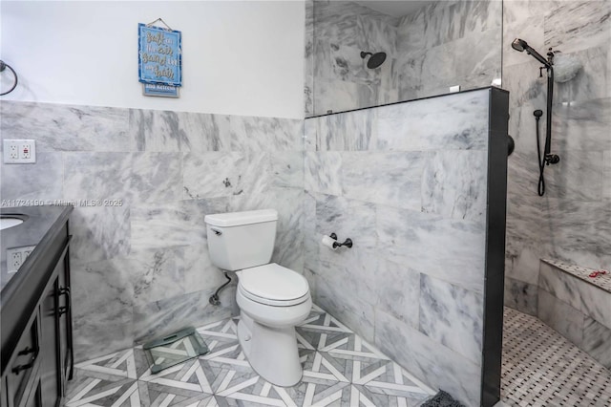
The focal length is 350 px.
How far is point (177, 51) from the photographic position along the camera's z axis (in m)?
2.02

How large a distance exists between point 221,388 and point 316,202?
130 centimetres

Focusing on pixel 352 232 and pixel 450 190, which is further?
pixel 352 232

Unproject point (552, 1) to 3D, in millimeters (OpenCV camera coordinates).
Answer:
(1626, -1331, 2303)

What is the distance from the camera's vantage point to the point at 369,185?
2023 mm

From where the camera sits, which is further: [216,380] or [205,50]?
[205,50]

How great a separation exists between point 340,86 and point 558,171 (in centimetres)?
157

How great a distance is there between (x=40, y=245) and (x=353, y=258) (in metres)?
1.62

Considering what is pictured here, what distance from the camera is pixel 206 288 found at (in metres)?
2.27

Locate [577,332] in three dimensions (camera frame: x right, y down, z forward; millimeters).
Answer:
(1625, 768, 2090)

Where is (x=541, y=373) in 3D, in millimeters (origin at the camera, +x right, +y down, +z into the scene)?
(1253, 899, 1854)

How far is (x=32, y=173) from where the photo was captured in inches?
67.2

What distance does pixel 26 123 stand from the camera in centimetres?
168

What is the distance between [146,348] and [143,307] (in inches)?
9.2

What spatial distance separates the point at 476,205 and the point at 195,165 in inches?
61.8

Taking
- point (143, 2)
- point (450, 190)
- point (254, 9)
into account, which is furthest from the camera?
point (254, 9)

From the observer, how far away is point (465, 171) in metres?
1.52

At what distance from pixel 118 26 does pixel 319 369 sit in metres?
2.12

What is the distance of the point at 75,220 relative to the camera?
183 centimetres

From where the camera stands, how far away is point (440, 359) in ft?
5.52

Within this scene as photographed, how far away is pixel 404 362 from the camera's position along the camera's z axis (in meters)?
1.88

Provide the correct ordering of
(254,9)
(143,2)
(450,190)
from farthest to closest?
(254,9) > (143,2) > (450,190)

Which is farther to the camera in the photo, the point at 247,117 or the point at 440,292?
the point at 247,117
